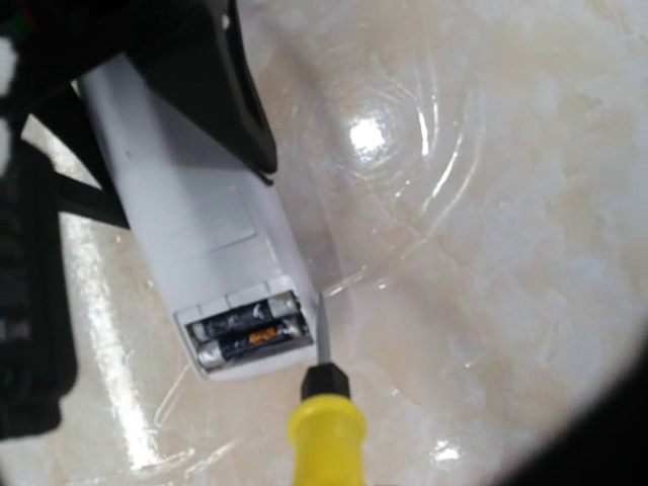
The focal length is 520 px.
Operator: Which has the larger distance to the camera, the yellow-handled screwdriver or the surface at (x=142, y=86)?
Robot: the surface at (x=142, y=86)
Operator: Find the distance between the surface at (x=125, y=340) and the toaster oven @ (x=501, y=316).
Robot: I don't see a toaster oven.
